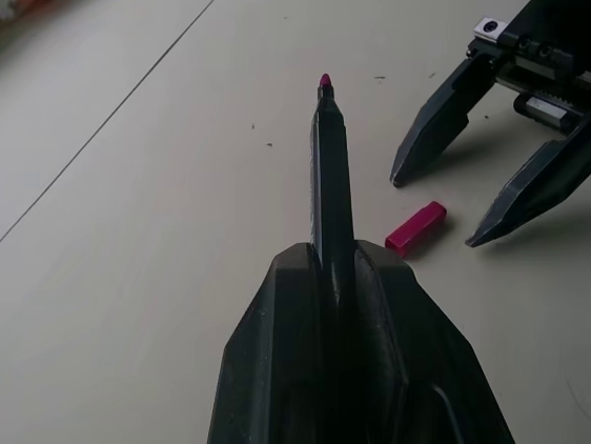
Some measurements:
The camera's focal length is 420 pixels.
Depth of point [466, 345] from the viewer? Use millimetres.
65mm
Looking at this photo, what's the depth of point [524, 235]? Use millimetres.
181mm
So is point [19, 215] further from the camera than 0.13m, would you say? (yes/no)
Yes
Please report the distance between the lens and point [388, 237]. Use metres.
0.180m
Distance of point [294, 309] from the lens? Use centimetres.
6.7cm
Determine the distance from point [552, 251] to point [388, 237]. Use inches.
2.7in
